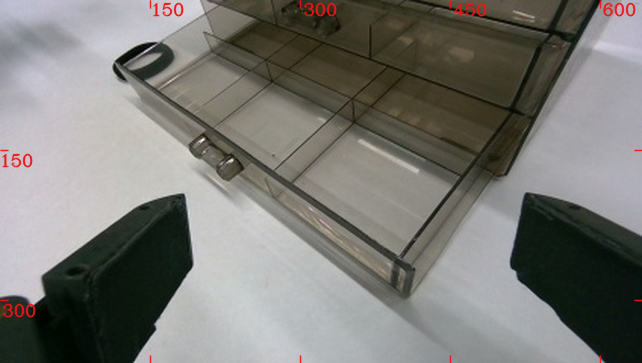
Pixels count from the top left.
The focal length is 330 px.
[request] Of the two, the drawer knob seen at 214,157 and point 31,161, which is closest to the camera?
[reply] Should be the drawer knob seen at 214,157.
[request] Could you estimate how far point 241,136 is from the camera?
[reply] It's 200 millimetres away.
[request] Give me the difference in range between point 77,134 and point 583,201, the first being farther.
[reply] 76 millimetres behind.
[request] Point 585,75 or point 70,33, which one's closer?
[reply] point 585,75
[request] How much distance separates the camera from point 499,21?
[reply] Roughly 118 millimetres.
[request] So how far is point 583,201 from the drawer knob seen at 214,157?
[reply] roughly 175 millimetres
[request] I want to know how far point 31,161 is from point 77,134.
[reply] Around 31 millimetres, point to point.
